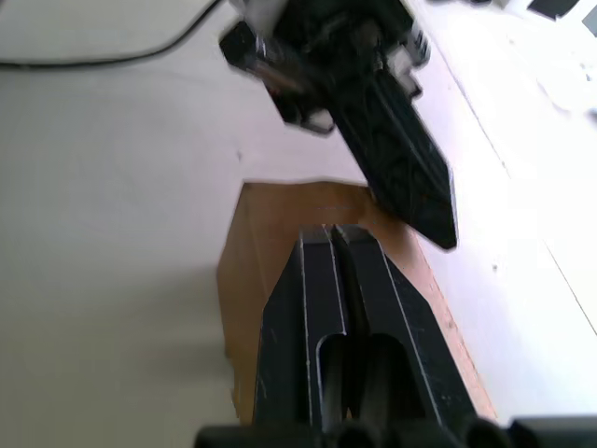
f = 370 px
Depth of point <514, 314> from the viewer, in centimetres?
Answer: Approximately 21.3 centimetres.
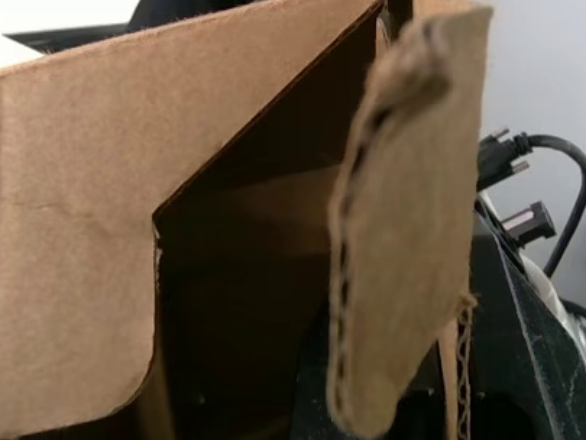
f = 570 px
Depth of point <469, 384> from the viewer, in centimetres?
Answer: Approximately 6.6 centimetres.
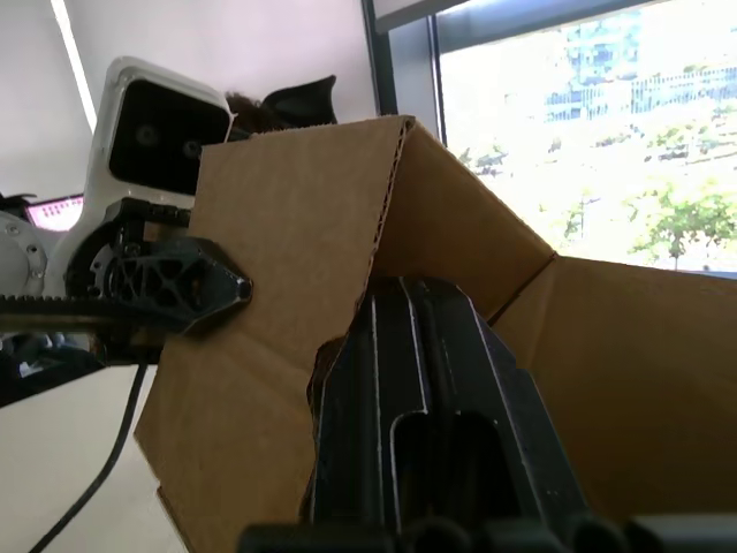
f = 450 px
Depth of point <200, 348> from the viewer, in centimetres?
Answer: Approximately 13.3 centimetres.
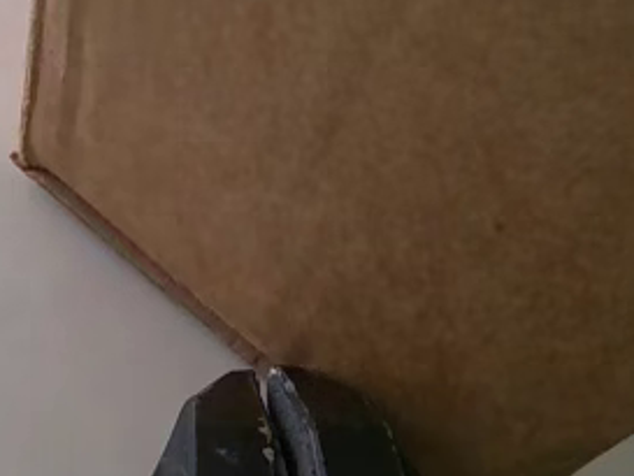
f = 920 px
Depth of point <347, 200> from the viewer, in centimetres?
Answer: Approximately 7.7 centimetres.
